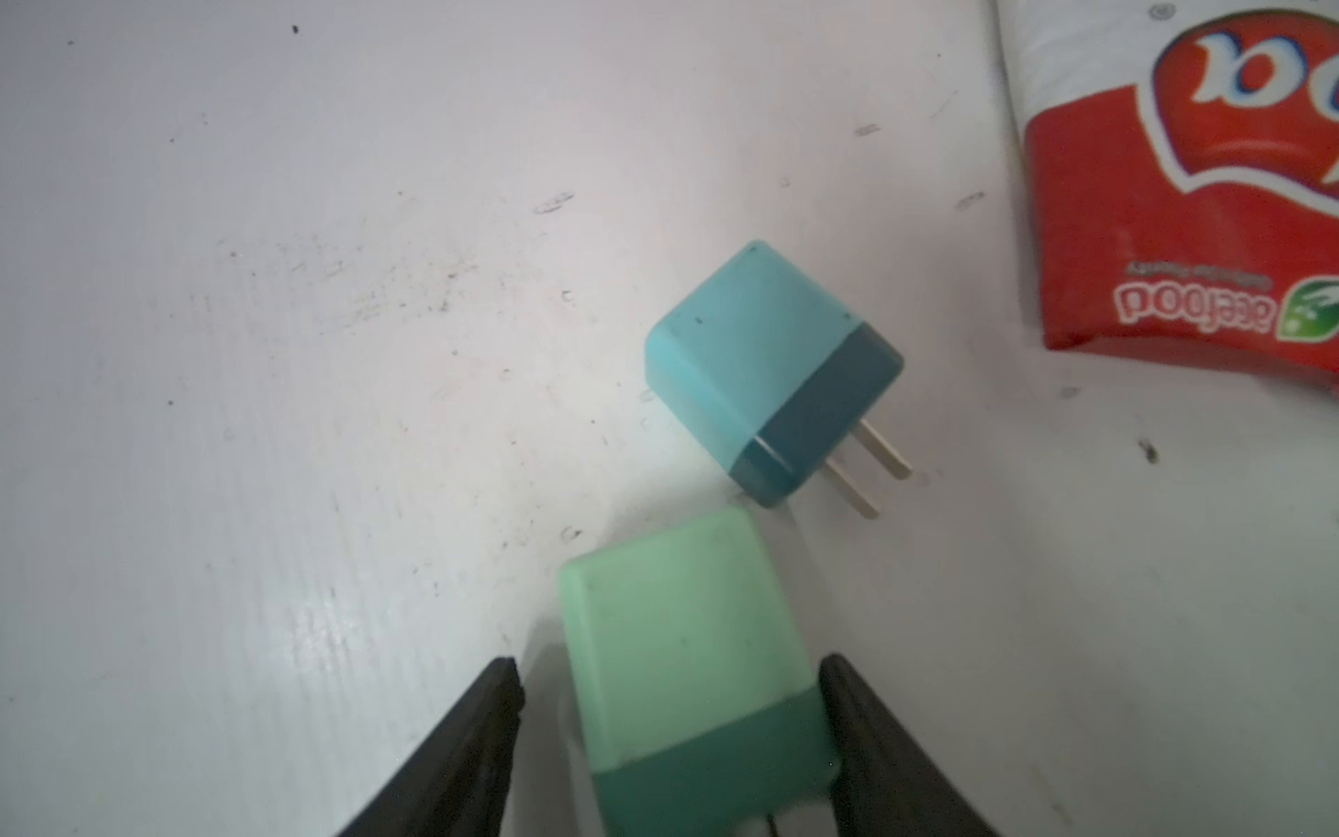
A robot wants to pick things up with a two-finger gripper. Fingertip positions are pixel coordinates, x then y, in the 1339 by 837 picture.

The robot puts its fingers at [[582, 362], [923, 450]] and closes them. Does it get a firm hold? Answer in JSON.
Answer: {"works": true}

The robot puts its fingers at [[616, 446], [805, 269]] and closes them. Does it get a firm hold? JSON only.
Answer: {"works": true}

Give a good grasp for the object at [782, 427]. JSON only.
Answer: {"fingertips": [[613, 328], [907, 407]]}

